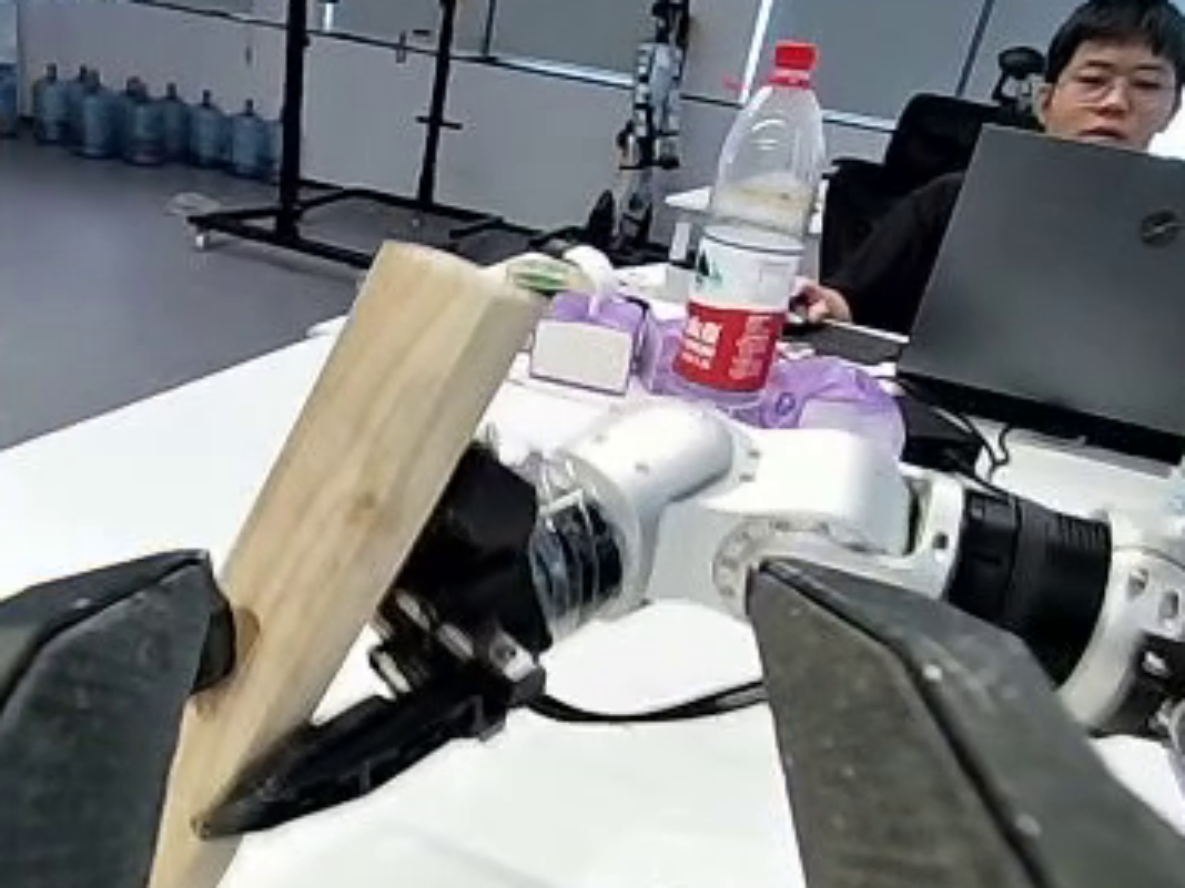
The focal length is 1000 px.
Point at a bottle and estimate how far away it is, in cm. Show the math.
Position in the image: (773, 157)
Opposite edges: (712, 208), (806, 229)
Apparent span = sqrt((806 - 712)^2 + (229 - 208)^2) = 96 px
True span: about 7.9 cm
Distance = focal length * true span / apparent span = 1000 * 7.9 / 96 = 82.3 cm
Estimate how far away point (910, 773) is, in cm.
6.7
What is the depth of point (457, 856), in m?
0.39
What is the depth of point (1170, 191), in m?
0.90
